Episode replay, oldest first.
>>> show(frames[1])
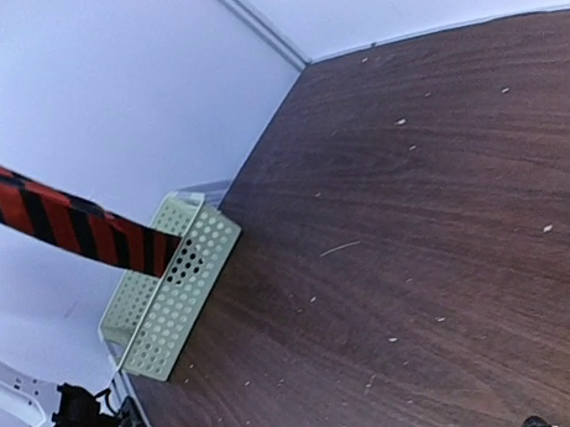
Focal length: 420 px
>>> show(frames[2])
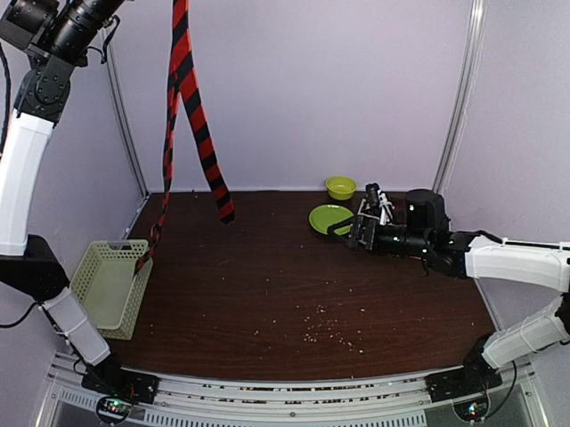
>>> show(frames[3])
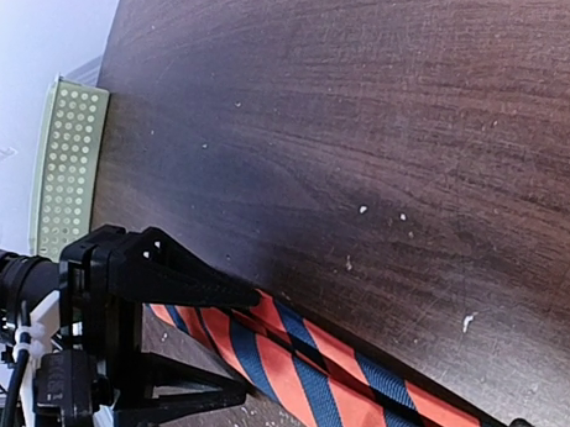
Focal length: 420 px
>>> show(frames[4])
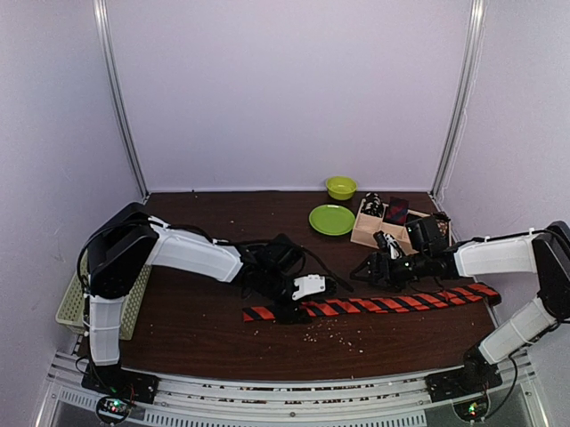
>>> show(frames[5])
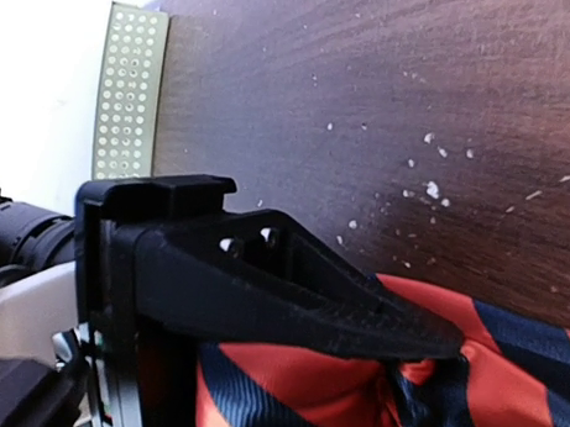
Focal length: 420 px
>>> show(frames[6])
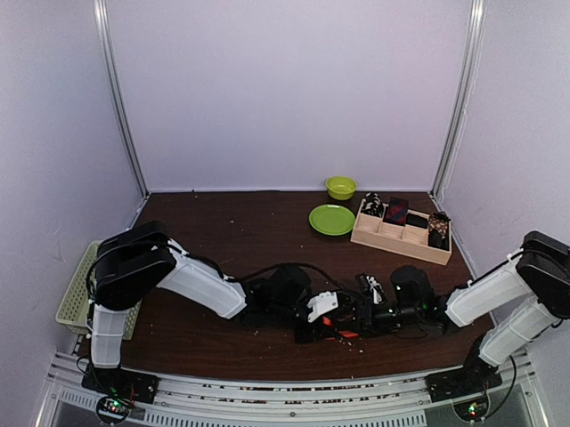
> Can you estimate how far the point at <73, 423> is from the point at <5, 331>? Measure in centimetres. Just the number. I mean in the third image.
11.7
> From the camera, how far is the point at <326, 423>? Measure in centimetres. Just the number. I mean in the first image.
34.4
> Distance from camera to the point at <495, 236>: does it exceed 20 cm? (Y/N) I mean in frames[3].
N
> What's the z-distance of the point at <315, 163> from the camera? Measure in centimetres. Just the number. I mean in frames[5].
17.3
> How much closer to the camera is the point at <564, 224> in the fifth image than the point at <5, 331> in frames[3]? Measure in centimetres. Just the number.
12.2
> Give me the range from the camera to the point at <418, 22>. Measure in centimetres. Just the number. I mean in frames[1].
57.6
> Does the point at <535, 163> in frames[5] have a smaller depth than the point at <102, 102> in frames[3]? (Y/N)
Y
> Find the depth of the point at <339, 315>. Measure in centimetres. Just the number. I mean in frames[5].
9.2
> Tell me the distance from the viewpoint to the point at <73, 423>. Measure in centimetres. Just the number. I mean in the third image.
12.2
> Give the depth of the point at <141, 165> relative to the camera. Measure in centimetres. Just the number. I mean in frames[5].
53.3
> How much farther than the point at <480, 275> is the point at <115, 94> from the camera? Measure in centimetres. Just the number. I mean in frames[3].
41.0
